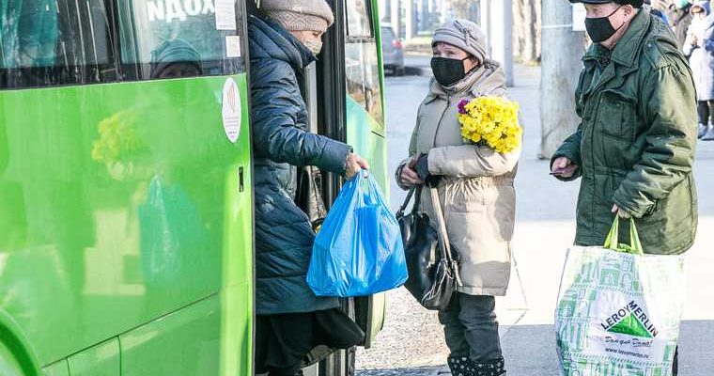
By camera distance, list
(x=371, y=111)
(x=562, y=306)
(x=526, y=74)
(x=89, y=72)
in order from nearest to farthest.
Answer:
(x=89, y=72)
(x=562, y=306)
(x=371, y=111)
(x=526, y=74)

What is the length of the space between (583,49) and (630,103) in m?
8.79

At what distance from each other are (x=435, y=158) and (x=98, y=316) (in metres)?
2.25

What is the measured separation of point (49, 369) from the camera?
2955 millimetres

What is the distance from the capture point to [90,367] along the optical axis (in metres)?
3.15

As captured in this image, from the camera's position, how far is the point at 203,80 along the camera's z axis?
3.87 meters

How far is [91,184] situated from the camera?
3.11 metres

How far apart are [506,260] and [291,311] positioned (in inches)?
50.2

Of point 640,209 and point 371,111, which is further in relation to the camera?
point 371,111

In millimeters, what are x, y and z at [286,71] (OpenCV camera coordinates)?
(-240, -393, 4301)

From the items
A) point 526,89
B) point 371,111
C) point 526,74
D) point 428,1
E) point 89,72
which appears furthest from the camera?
point 428,1

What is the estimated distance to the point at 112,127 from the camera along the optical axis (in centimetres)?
323

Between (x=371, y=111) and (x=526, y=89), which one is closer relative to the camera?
(x=371, y=111)

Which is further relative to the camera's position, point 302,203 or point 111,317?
point 302,203

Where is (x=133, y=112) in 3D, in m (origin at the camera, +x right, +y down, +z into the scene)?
(-0.59, -0.20, 3.36)

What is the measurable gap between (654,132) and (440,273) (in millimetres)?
1058

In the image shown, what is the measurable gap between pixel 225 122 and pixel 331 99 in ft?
3.94

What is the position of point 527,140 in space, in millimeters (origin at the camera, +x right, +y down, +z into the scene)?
(2209, -615, 16453)

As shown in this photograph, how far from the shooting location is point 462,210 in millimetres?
5238

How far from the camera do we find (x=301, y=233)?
4.39 m

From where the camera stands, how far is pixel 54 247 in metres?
2.92

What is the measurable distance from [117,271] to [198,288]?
555mm

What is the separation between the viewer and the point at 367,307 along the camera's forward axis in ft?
17.5
